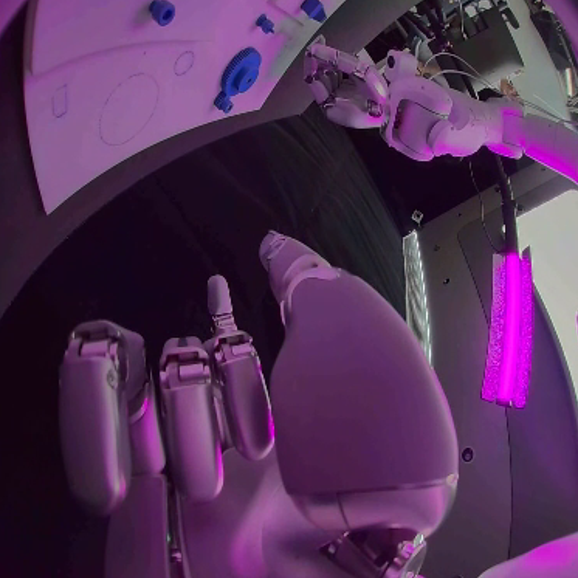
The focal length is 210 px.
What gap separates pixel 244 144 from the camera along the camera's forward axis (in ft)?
1.421

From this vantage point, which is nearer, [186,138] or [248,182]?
[186,138]

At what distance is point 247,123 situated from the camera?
1.404ft

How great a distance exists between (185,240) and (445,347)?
7.113 feet

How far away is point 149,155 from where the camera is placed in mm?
221

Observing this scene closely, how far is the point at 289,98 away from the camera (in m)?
0.512

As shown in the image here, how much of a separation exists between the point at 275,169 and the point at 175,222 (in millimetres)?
328

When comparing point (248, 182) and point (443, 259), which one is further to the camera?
point (443, 259)

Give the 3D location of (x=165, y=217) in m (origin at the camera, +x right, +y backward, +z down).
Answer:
(-0.176, -0.263, -0.086)

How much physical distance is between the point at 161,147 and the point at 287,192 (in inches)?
14.58

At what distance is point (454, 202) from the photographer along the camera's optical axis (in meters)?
2.490

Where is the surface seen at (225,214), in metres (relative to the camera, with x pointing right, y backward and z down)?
(-0.115, -0.365, -0.111)

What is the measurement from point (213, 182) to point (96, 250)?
220 mm

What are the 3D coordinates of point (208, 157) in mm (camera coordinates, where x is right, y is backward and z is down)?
(-144, -341, -197)

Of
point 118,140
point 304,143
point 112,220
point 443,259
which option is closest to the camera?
point 118,140

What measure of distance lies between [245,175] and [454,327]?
84.55 inches

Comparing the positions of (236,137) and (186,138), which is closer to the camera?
(186,138)

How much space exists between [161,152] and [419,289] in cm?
275.4

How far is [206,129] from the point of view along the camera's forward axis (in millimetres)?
309

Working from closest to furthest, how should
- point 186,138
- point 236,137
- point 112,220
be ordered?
point 112,220 < point 186,138 < point 236,137

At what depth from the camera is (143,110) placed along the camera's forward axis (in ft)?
0.488

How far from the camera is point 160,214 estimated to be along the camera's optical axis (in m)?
0.257

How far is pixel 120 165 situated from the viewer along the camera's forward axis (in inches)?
6.95
